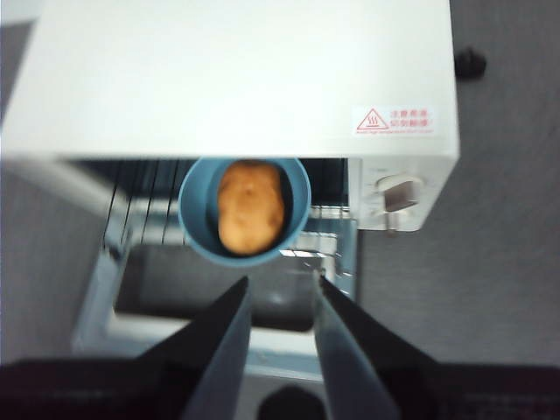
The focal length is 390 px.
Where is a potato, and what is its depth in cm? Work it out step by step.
Pixel: (251, 206)
Opposite edges: (218, 208), (284, 208)
Size in pixels = 284 - 218 = 66 px
Real size ≈ 5.9 cm
Depth = focal length · real size / size in pixels = 390 · 5.9 / 66 = 34.9 cm
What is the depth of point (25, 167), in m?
0.336
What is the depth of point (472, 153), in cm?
46.8
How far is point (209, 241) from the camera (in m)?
0.361
